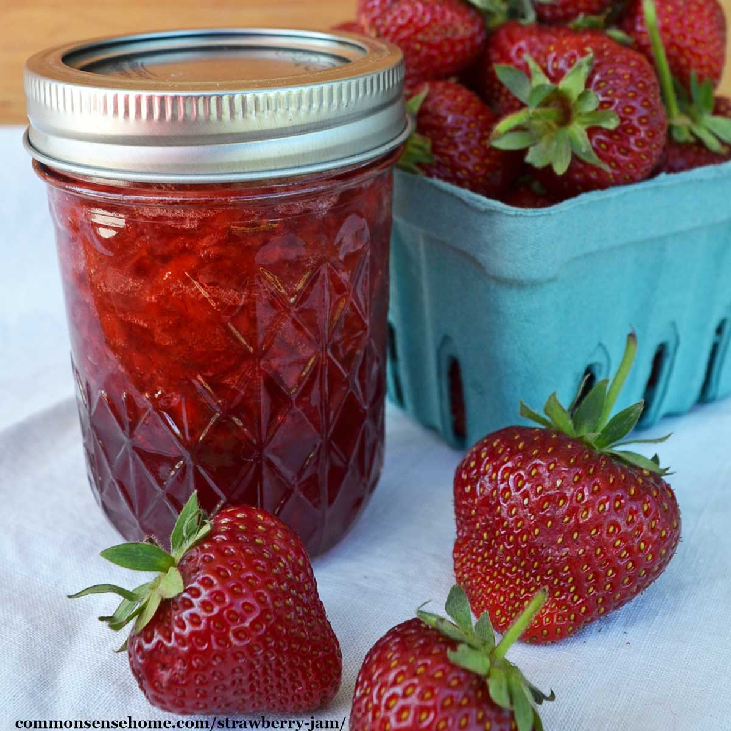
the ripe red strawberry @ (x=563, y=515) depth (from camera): 30.5 centimeters.
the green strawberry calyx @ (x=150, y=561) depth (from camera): 28.3 centimeters.
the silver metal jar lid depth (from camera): 28.7 centimeters.
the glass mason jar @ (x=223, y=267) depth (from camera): 30.1 centimeters.
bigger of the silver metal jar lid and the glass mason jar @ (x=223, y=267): The glass mason jar.
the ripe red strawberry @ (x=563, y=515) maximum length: 6.5 centimeters.
